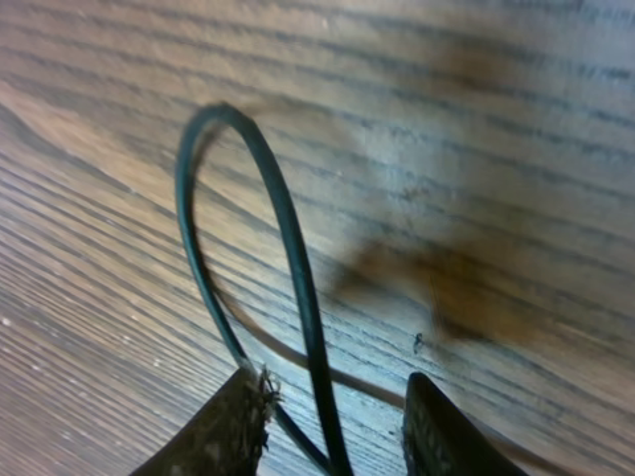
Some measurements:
<question>Say which is more distant from the camera: point x=537, y=41 or point x=66, y=286.</question>
<answer>Point x=66, y=286.</answer>
<question>Estimate how far point x=73, y=113 lies from point x=454, y=290 in the physical scene. I need it in inches. Round it.</question>
<answer>5 inches.</answer>
<question>What's the spatial distance between point x=461, y=136 and point x=66, y=286? I need it in inches. Round it.</question>
<answer>5 inches.</answer>
<question>I'd like the distance from the camera to point x=73, y=113. I need it in inches. Round it.</question>
<answer>5 inches.</answer>
<question>Estimate how far point x=32, y=179 lies from point x=537, y=41 in the physical scene. I need it in inches. Round it.</question>
<answer>6 inches.</answer>
<question>So which is further, point x=32, y=179 or point x=461, y=136?</question>
<answer>Point x=32, y=179.</answer>
<question>Point x=454, y=290 is less than 8 inches from camera, true? Return a boolean.</question>
<answer>True</answer>
